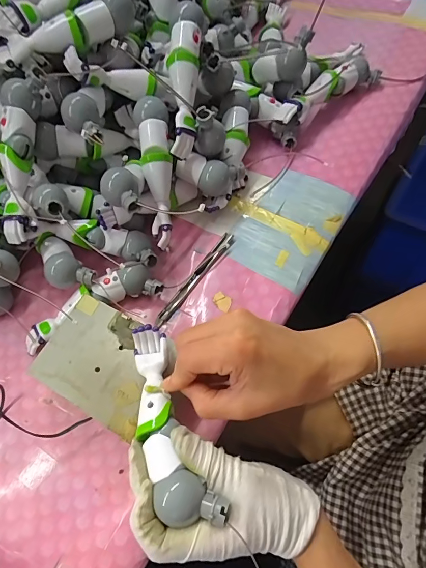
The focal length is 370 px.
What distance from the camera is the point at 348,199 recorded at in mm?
452

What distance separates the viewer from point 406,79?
20.74 inches

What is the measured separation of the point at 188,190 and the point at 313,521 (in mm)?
350

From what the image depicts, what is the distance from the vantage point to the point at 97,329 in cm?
32.6

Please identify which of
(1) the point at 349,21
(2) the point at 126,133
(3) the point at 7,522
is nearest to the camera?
(3) the point at 7,522

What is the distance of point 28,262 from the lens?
43.7 cm

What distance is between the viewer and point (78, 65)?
37.3 centimetres

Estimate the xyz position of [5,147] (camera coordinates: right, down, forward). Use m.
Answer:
(-0.199, -0.129, 0.353)

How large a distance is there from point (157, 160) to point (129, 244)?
0.091m

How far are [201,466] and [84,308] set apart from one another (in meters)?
0.182

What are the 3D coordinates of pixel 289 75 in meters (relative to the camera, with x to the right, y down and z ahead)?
(0.088, -0.241, 0.468)

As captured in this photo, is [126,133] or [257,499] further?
[126,133]

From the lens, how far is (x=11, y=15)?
364 mm

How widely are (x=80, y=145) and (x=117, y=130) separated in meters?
0.049

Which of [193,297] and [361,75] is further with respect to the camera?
[361,75]

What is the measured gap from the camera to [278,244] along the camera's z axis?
0.422m

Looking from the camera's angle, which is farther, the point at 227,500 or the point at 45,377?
the point at 45,377

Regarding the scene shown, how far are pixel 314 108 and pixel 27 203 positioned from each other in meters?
0.373

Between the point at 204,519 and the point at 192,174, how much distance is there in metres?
0.329

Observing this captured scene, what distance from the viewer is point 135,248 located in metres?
0.403

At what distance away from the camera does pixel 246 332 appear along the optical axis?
235 millimetres

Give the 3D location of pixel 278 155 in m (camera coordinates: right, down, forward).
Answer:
(0.080, -0.159, 0.491)

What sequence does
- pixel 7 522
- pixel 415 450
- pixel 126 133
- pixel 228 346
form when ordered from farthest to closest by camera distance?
pixel 126 133 → pixel 415 450 → pixel 7 522 → pixel 228 346
